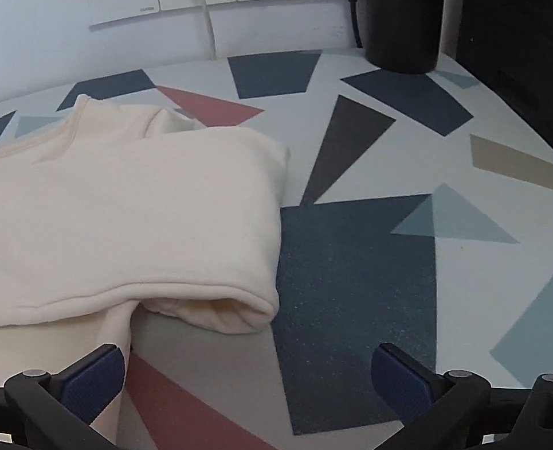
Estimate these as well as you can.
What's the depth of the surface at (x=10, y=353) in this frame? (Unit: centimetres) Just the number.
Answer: 17.7
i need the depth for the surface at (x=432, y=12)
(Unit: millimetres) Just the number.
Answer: 378
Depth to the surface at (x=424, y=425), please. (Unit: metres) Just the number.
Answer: 0.070
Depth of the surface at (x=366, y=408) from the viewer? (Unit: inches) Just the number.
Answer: 6.4
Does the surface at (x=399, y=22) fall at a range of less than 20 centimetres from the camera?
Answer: No.
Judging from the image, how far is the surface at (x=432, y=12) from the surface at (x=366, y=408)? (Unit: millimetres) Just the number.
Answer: 379
